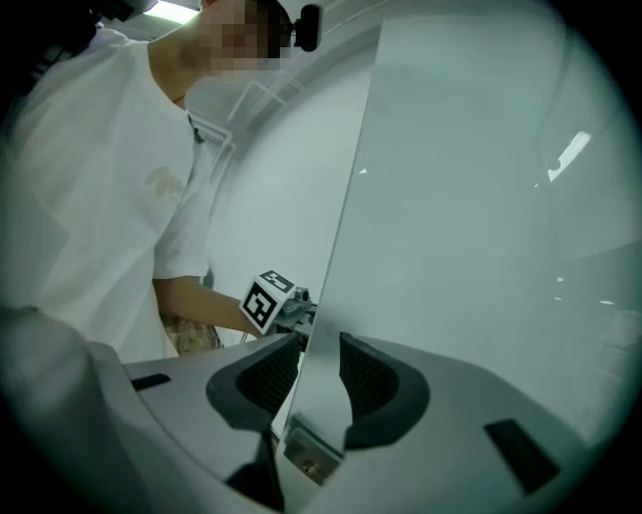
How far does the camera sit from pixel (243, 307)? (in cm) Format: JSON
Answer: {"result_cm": 21.8}
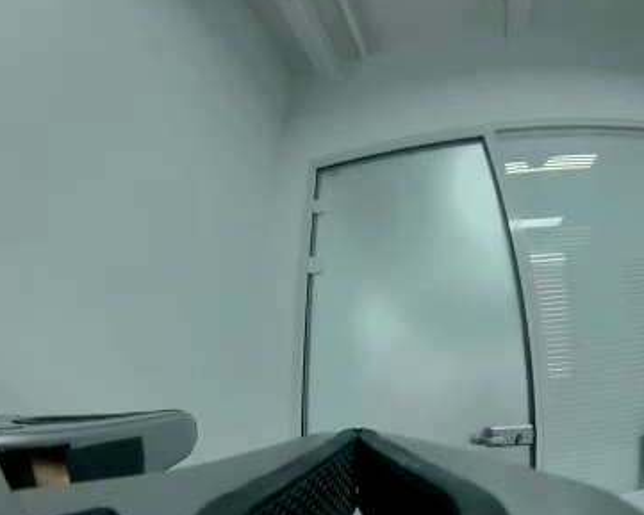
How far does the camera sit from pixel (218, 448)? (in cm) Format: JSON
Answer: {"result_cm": 94.8}
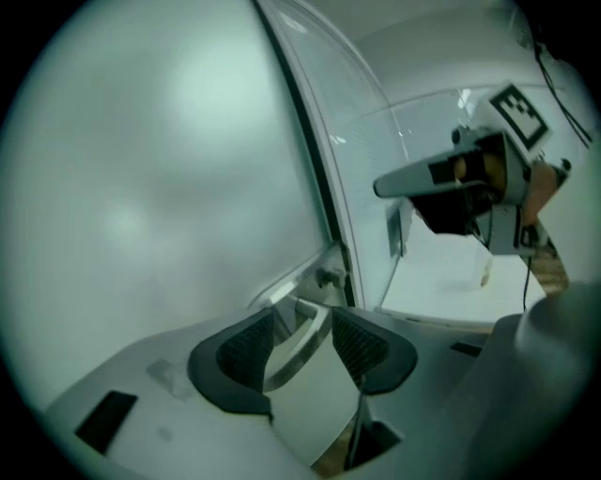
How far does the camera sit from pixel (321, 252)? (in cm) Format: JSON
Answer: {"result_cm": 22.9}
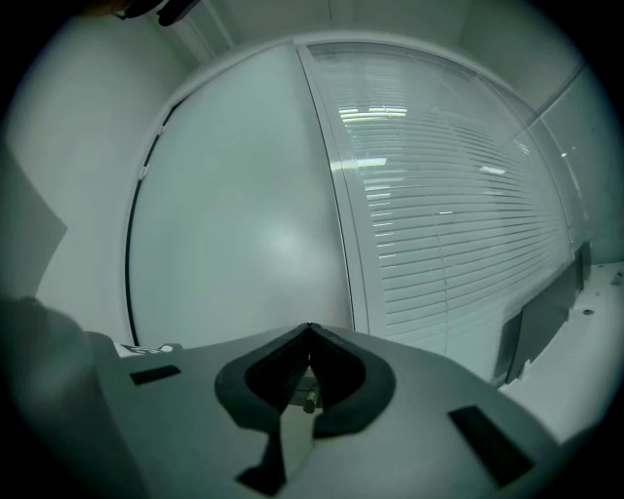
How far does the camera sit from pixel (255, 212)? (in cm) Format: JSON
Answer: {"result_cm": 31.4}
